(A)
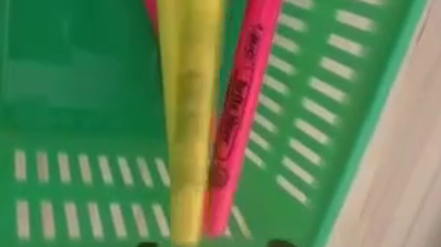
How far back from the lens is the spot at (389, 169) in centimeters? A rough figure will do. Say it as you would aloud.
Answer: twenty-four centimetres
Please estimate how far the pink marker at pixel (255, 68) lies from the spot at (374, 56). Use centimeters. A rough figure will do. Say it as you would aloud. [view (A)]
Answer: three centimetres
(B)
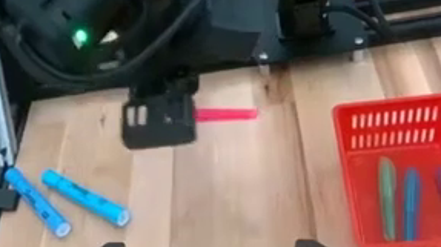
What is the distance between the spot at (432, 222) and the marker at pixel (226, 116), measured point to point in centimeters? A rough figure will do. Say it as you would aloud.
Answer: twenty-four centimetres
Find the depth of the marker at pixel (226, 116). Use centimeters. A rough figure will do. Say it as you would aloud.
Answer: fifty-eight centimetres
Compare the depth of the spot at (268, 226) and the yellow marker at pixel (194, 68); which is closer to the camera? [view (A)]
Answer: the yellow marker at pixel (194, 68)
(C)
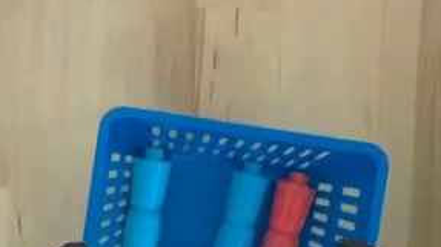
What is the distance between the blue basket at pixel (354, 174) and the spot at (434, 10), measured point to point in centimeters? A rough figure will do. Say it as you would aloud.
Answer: eleven centimetres
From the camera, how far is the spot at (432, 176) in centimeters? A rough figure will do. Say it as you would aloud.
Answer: twenty-six centimetres
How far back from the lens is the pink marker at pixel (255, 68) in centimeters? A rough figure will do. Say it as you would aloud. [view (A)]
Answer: fifteen centimetres
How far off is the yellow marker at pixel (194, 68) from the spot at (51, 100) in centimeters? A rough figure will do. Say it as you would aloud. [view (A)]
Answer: six centimetres
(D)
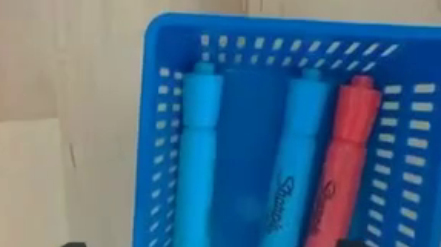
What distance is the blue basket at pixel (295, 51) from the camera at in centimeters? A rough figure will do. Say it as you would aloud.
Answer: twenty-one centimetres
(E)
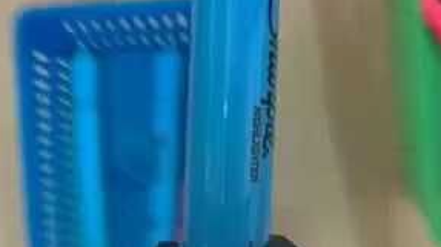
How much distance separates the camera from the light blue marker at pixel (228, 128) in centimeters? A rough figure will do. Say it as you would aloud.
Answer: nine centimetres
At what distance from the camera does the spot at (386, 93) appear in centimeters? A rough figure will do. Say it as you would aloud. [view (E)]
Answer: twenty-nine centimetres
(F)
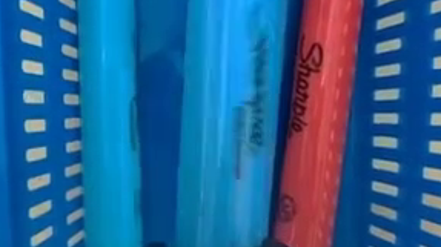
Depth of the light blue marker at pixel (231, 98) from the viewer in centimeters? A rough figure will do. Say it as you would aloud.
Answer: ten centimetres
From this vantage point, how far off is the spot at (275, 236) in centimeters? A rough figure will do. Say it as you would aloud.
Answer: fifteen centimetres
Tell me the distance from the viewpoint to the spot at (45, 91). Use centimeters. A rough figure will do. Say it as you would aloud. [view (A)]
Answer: sixteen centimetres
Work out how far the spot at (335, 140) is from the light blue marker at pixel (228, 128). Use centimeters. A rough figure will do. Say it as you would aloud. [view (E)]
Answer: twenty-one centimetres
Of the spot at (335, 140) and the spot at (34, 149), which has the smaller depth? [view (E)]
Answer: the spot at (34, 149)
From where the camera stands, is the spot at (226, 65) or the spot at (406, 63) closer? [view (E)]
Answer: the spot at (226, 65)
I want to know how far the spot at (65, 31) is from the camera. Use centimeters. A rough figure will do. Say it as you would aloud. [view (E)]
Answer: twenty-five centimetres
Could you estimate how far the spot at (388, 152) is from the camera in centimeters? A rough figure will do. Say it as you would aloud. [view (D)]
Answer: twenty-two centimetres
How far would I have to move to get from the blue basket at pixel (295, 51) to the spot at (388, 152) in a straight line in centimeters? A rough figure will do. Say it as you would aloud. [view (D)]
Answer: six centimetres
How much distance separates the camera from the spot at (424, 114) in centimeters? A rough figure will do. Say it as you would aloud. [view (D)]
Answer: twenty centimetres
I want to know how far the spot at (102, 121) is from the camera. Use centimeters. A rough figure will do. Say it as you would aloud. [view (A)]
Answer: seventeen centimetres
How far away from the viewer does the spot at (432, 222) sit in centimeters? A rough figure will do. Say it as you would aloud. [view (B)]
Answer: forty-five centimetres
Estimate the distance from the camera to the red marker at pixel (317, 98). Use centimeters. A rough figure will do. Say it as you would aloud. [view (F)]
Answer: fifteen centimetres
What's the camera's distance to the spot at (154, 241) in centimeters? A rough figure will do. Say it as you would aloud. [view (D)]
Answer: twenty-one centimetres
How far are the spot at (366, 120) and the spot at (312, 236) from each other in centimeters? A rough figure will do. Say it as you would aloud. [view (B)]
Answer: twelve centimetres
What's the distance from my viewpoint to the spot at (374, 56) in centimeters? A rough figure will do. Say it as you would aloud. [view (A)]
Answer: fifteen centimetres
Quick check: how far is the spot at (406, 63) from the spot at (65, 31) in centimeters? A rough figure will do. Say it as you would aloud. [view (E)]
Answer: seventeen centimetres
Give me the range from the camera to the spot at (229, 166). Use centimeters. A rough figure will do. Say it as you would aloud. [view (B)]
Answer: fifty-three centimetres
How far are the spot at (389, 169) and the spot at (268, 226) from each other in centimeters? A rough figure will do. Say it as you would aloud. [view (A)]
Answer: ten centimetres
